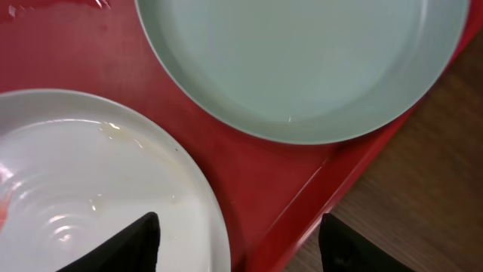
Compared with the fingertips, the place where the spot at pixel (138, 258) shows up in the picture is lower.
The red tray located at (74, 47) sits 0.140 m from the gripper's fingertips.
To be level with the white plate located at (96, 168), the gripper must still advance 0.049 m.
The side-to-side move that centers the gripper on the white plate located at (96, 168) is 0.084 m left.
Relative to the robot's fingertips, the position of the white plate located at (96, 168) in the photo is higher.
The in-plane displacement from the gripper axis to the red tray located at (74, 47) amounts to 0.099 m left and 0.058 m up.
